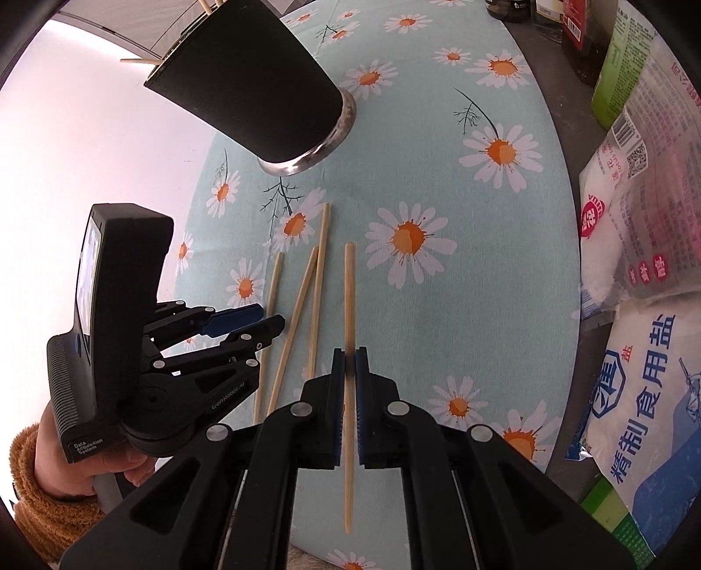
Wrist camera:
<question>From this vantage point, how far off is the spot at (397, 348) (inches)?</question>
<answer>6.8</answer>
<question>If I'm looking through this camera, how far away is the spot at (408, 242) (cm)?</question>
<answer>17.8</answer>
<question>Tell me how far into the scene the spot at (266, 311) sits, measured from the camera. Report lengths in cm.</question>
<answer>22.7</answer>
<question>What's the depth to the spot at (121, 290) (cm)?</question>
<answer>7.0</answer>
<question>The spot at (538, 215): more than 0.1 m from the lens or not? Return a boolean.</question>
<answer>true</answer>
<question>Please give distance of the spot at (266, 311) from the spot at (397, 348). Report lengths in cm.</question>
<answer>11.8</answer>
